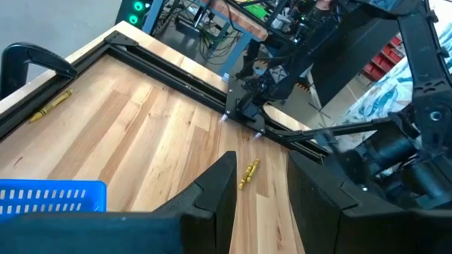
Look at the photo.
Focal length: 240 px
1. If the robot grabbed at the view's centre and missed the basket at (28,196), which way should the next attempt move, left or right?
left
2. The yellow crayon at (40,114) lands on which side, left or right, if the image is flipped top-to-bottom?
left
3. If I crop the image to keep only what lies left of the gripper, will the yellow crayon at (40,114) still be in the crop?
yes
